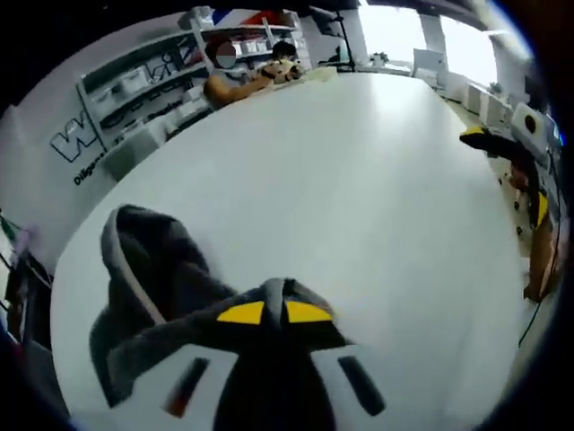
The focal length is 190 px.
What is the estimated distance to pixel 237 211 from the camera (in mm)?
239

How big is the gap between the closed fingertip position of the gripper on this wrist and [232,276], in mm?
67

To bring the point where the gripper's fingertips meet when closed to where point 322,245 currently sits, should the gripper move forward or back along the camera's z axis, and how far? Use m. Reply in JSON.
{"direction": "forward", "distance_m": 0.050}

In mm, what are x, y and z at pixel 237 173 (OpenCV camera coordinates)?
(-73, -70, 308)

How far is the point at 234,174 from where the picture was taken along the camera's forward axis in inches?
12.17

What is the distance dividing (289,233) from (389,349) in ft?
0.48

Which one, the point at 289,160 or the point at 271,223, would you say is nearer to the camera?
the point at 271,223

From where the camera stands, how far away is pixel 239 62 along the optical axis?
8.583ft

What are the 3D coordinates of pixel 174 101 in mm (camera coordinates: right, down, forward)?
(-1520, -1620, 2026)

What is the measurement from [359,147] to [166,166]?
50.5 centimetres

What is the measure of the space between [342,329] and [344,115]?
0.45 meters

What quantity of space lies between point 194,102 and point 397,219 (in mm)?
2417

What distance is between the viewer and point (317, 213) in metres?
0.20

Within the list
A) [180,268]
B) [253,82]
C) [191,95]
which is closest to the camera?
[180,268]

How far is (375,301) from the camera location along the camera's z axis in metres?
0.12

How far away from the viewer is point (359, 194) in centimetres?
20.8

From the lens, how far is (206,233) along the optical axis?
0.22 m

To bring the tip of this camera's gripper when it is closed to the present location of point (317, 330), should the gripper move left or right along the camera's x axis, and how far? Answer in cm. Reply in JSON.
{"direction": "right", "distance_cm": 2.0}

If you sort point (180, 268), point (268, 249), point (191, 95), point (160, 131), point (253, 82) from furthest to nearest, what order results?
point (191, 95)
point (160, 131)
point (253, 82)
point (268, 249)
point (180, 268)

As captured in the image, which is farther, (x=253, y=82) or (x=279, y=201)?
(x=253, y=82)

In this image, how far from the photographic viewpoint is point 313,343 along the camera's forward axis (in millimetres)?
65

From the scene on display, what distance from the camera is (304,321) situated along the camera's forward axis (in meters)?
0.08

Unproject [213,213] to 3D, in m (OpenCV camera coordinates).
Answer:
(-0.092, -0.003, 0.249)

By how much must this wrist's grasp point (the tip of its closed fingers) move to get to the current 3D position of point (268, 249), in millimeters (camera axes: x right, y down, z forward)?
(-9, -16, 63)

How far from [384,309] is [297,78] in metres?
1.45

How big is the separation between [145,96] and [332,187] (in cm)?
276.7
